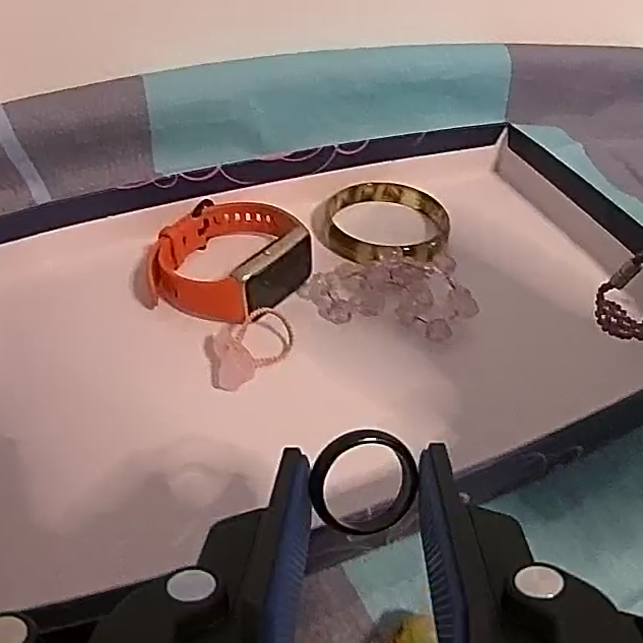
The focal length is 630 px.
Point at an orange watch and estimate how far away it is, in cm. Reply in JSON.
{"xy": [272, 272], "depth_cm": 24.4}
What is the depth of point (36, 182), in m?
0.324
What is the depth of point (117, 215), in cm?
27.0
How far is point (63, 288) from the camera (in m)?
0.253
